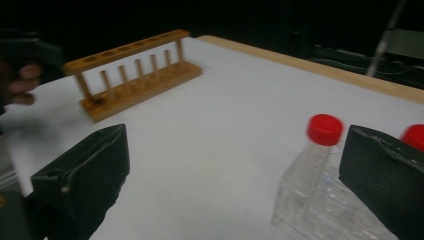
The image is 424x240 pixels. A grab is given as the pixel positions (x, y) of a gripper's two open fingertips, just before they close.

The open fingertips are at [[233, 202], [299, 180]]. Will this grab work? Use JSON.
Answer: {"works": false, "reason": "misses"}

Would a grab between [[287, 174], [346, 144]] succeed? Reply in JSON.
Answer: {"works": true}

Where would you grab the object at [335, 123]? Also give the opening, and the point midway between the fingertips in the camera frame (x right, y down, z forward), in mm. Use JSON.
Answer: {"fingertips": [[294, 131], [345, 188]], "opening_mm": 57, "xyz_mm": [75, 26, 155]}

